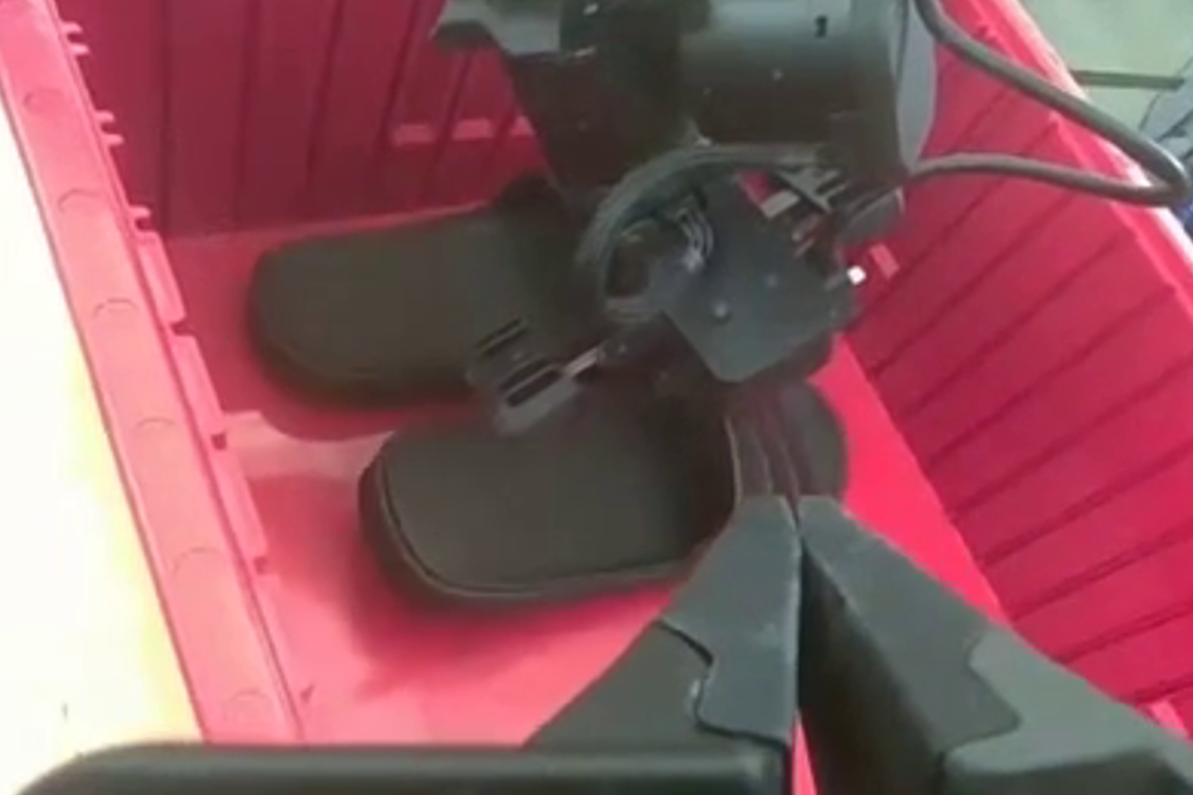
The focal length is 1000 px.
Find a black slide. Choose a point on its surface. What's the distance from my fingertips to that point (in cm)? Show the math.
Where the fingertips would meet: at (792, 566), depth ≈ 10.9 cm
Black slide: at (377, 304), depth ≈ 45.3 cm
Ahead = object depth − fingertip depth = 45.3 − 10.9 = 34.4 cm
Right of the fingertips ≈ -15.6 cm
Down from the fingertips ≈ -6.1 cm
Distance = √(ahead² + right² + down²) = √(34.4² + (-15.6)² + (-6.1)²) = 38.3 cm
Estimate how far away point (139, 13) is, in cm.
35.3
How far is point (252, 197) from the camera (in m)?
0.460
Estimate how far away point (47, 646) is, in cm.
36.4
